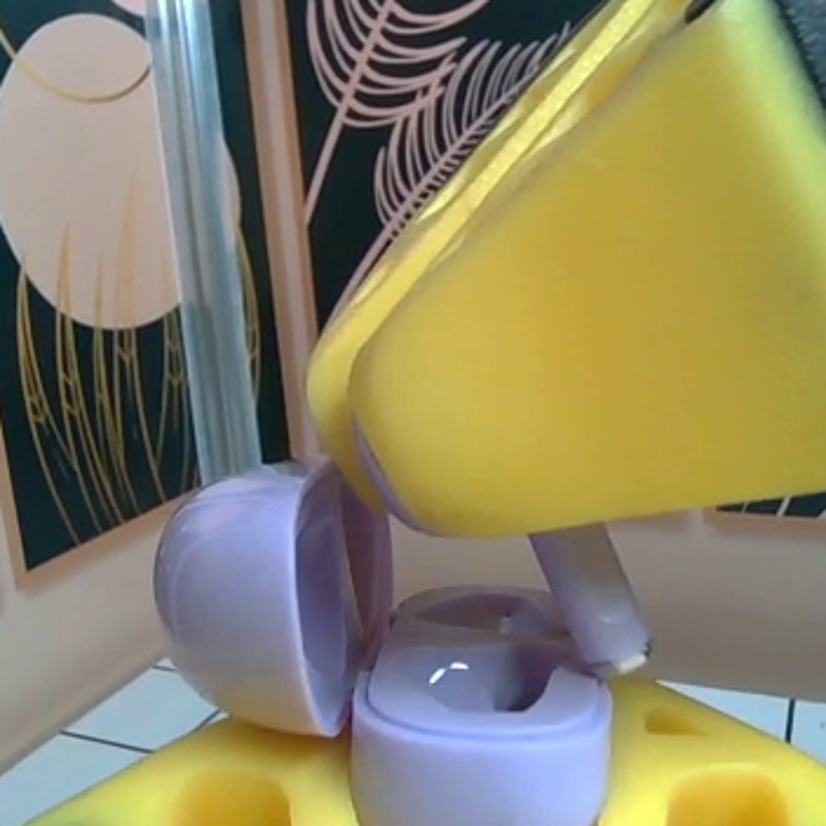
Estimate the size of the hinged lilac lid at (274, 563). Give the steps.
True span ≈ 2.0 cm
Edges: (274, 468), (274, 728)
Span in pixels = 728 − 468 = 260 px
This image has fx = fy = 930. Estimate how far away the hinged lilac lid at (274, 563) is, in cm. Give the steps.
Distance from the camera = focal length × true span / span in pixels = 930 × 2.0 / 260 = 7.2 cm
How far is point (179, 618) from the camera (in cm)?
7.1
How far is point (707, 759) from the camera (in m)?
0.072
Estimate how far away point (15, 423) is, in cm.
68.0
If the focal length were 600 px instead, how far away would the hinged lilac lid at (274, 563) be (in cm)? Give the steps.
Distance from the camera = focal length × true span / span in pixels = 600 × 2.0 / 260 = 4.6 cm
